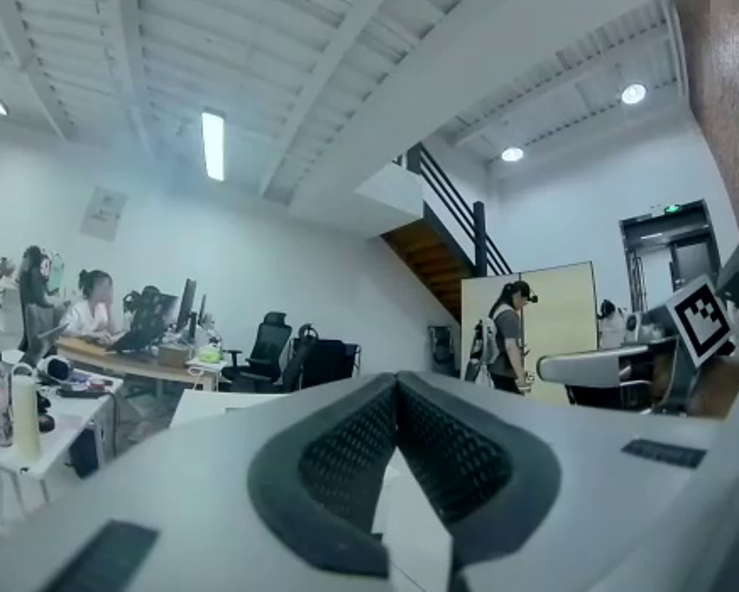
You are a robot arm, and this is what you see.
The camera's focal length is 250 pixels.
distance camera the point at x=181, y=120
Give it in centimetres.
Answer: Maybe 248.0 centimetres.
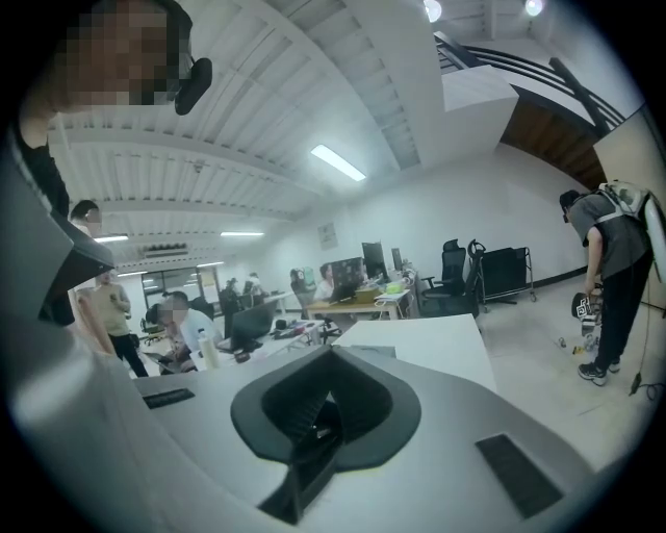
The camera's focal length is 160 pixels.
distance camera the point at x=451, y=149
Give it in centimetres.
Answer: Maybe 222.6 centimetres.
